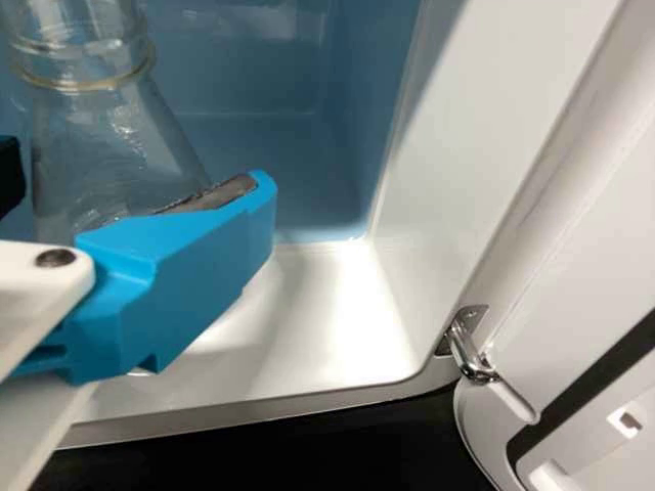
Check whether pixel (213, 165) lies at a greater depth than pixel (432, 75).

Yes.

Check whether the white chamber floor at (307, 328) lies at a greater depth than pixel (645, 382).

Yes.

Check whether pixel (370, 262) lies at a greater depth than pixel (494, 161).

Yes.

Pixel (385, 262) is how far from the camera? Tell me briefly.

That's 22.1 centimetres.

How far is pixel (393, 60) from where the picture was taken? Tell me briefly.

It's 19.5 centimetres away.

